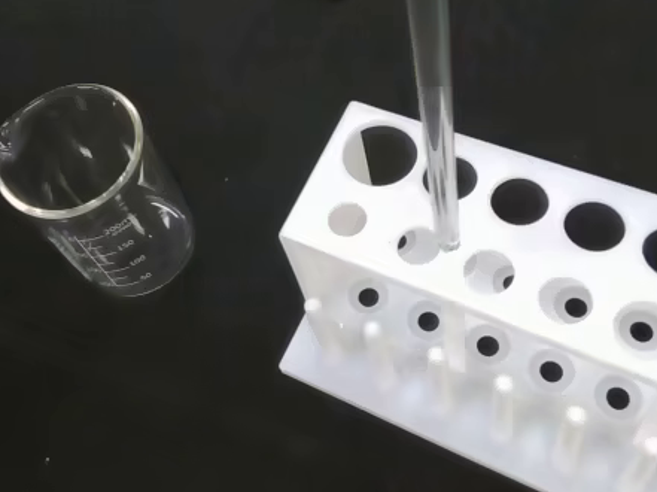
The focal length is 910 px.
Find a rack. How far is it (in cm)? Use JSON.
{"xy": [543, 307], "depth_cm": 33.7}
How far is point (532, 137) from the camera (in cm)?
47.4
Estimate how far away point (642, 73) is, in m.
0.48
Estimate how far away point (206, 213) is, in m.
0.49
